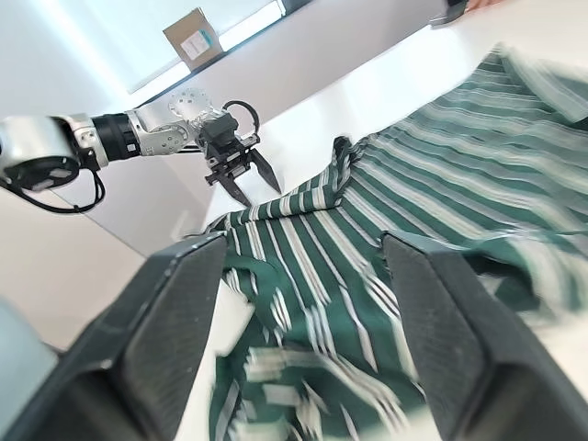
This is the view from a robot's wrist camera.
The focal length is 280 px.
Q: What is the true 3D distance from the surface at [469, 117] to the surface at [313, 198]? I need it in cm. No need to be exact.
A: Roughly 19 cm.
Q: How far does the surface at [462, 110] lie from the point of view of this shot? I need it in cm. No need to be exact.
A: Roughly 32 cm.
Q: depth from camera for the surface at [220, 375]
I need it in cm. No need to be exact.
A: Roughly 19 cm.
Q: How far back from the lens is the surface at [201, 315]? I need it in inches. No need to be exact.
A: Roughly 3 in.
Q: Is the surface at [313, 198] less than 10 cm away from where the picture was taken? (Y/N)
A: N.
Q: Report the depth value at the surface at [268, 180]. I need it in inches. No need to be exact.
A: Roughly 17 in.
